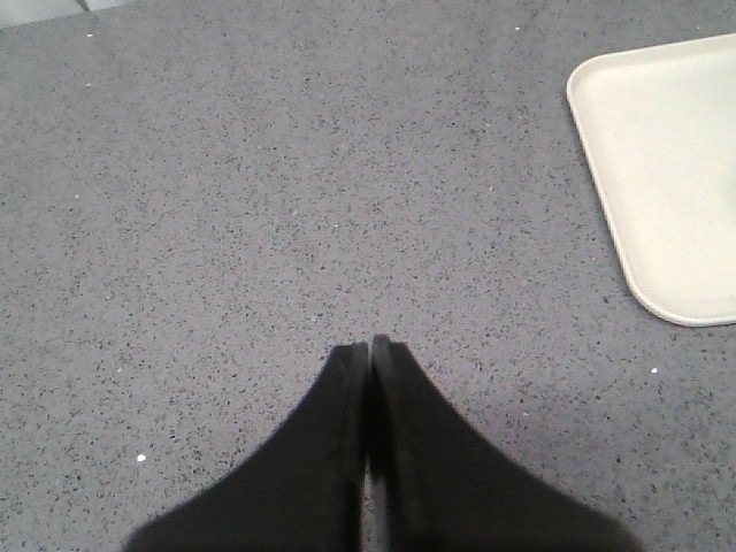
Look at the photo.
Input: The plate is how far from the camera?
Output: Approx. 38.0 centimeters
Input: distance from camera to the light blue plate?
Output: I don't see any light blue plate in this image.
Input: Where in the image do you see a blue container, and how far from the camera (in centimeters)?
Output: I can't see the blue container here.
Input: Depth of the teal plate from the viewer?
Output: This image doesn't seem to have a teal plate in it.
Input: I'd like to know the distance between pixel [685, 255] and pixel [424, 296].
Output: Approx. 16.1 centimeters
